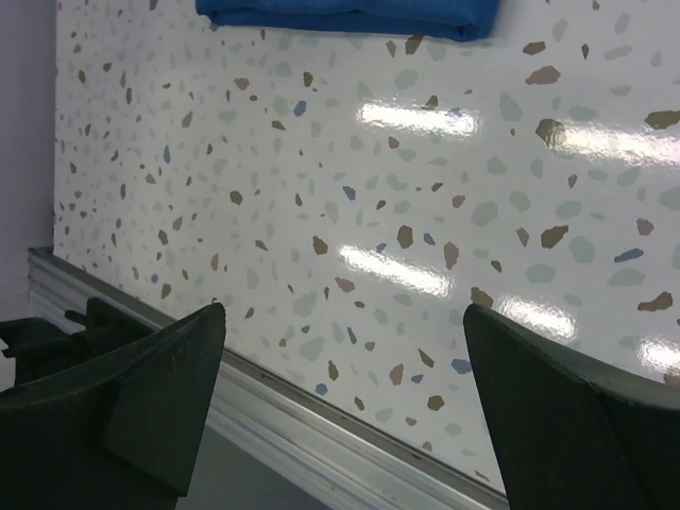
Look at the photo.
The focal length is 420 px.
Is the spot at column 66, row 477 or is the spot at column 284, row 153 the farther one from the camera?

the spot at column 284, row 153

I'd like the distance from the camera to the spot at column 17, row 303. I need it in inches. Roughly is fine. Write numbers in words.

twenty-eight inches

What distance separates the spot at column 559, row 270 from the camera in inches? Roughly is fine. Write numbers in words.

eleven inches

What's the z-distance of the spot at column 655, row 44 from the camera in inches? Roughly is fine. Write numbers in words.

nine inches

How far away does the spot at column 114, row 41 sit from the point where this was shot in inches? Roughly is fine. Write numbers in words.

twenty inches

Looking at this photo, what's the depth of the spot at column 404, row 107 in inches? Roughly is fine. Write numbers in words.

thirteen inches

